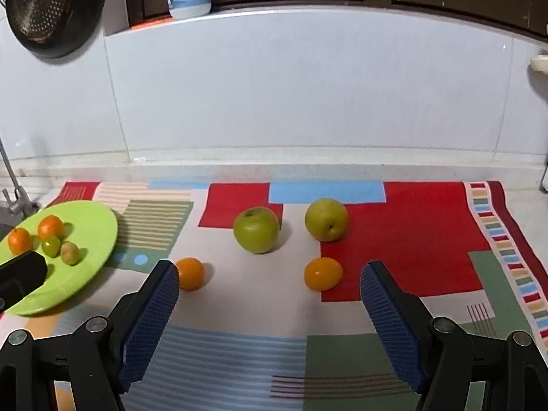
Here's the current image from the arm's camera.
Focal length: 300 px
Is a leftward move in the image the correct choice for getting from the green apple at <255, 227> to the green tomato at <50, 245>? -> yes
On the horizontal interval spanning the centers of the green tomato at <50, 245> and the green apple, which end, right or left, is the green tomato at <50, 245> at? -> left
